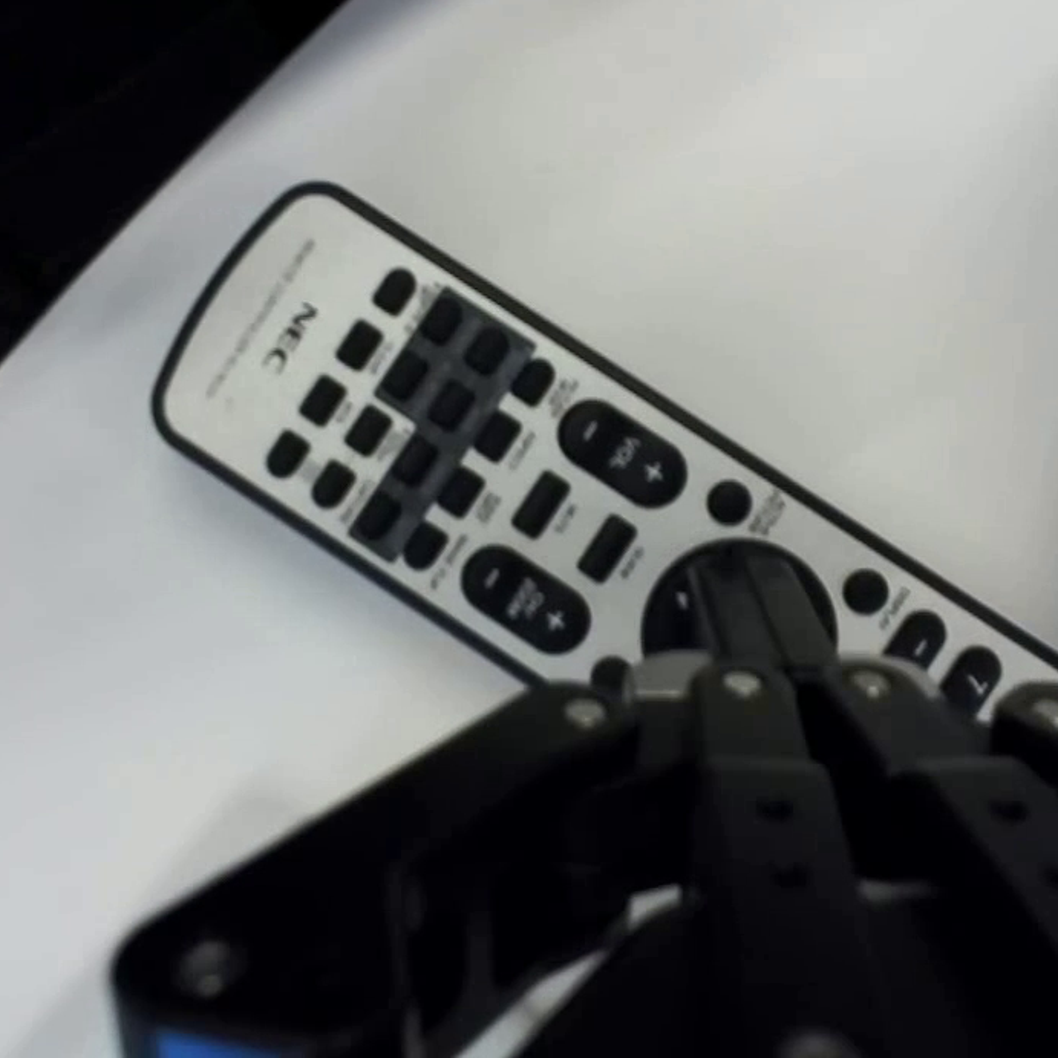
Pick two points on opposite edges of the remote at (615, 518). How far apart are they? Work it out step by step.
Real span ≈ 5.2 cm
Edge pixels: (516, 672), (684, 414)
Apparent span = √((684 - 516)² + (672 - 414)²) = 308 px
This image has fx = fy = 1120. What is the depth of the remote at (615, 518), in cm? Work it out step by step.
Depth = focal length · real span / apparent span = 1120 · 5.2 / 308 = 18.9 cm
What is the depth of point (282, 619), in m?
0.198
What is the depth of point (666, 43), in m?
0.199
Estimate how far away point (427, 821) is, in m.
0.102
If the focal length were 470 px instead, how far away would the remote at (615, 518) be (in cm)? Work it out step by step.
Depth = focal length · real span / apparent span = 470 · 5.2 / 308 = 7.9 cm
